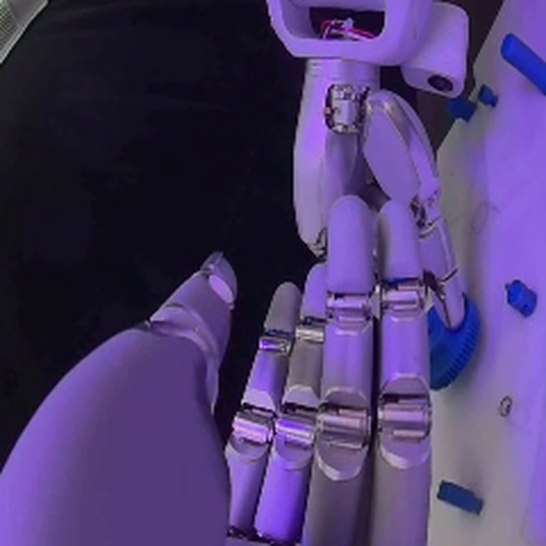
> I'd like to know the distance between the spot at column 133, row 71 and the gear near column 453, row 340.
Estimated: 40.3 inches.
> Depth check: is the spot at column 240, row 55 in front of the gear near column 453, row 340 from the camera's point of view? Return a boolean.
false
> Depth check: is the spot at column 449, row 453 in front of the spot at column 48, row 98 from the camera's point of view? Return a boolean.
true
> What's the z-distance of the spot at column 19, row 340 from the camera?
23.7 inches from the camera.
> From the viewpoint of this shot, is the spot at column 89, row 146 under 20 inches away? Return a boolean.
false
